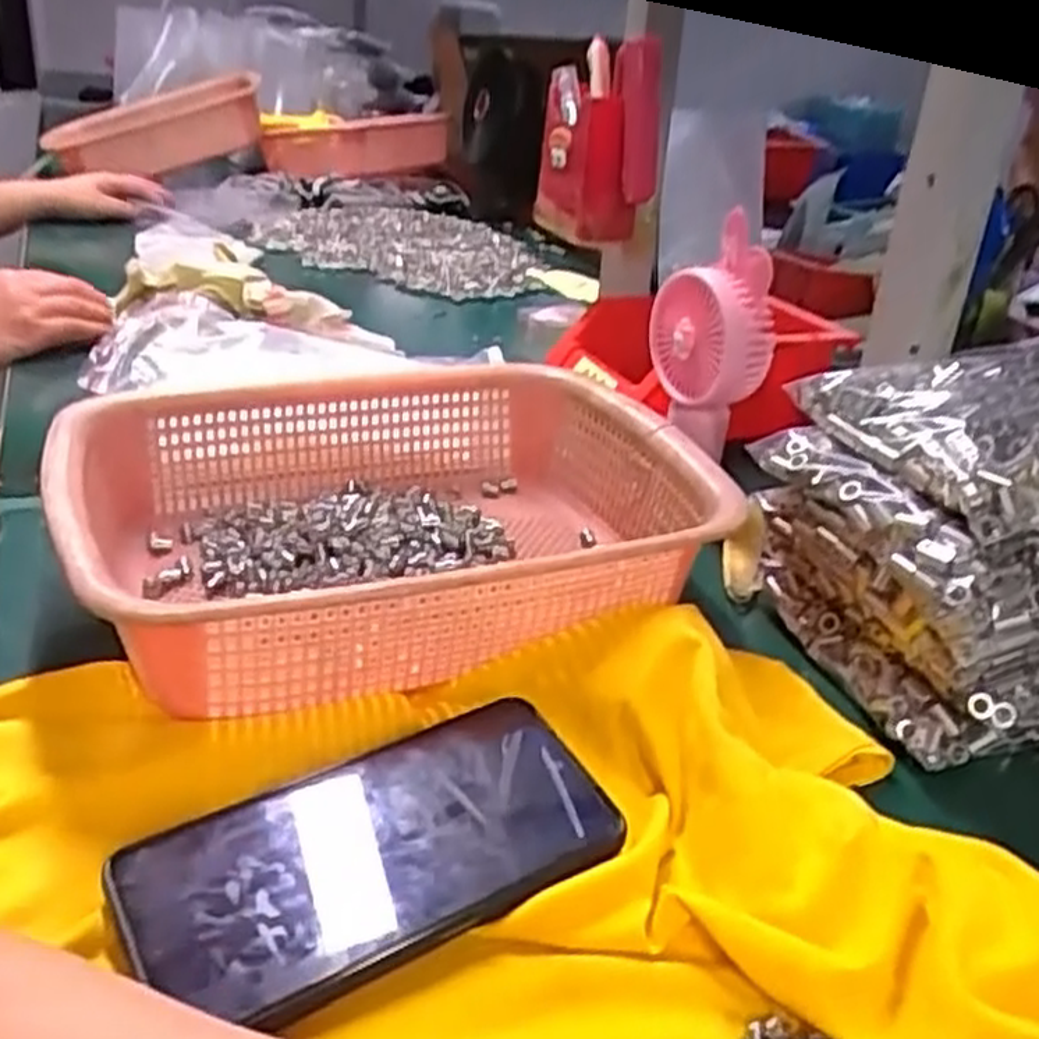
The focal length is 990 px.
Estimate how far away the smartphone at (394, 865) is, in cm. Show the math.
Edges: (127, 966), (594, 779)
True size across the view ≈ 16.9 cm
Apparent size = sqrt((594 - 127)^2 + (966 - 779)^2) = 503 px
Depth = focal length * true size / apparent size = 990 * 16.9 / 503 = 33.3 cm
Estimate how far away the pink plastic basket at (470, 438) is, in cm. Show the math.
Edges: (61, 566), (745, 508)
True size across the view ≈ 32.6 cm
Apparent size = sqrt((745 - 61)^2 + (566 - 508)^2) = 686 px
Depth = focal length * true size / apparent size = 990 * 32.6 / 686 = 47.0 cm
